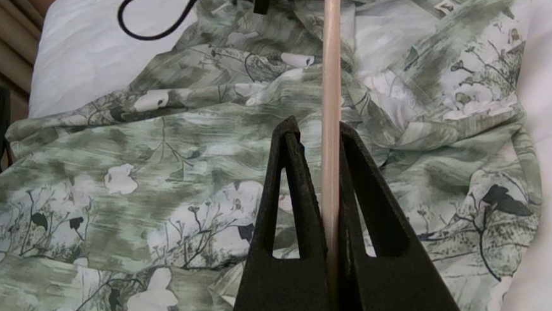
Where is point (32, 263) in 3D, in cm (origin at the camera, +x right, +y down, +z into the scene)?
(-23.6, 10.5, 39.8)

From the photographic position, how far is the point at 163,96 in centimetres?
47.2

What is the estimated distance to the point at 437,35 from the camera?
13.34 inches

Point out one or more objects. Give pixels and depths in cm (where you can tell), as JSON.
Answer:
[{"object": "hanger", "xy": [331, 43]}, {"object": "shirt", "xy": [181, 171], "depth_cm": 42.9}]

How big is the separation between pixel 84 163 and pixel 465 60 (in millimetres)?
404

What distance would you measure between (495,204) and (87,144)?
0.42m

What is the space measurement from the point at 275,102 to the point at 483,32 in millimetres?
201

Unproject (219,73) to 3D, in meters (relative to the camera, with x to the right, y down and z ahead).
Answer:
(-0.068, -0.098, 0.485)

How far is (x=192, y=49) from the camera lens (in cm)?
50.1

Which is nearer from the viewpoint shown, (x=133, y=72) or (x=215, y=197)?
(x=215, y=197)

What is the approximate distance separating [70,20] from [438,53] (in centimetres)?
76.0

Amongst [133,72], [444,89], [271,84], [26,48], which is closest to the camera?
[444,89]

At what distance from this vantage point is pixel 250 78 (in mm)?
465

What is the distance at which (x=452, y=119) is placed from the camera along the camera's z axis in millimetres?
326

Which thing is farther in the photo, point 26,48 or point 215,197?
point 26,48

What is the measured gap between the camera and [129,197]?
1.411 feet

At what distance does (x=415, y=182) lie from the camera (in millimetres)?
285

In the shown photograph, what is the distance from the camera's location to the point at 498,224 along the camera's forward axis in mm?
250
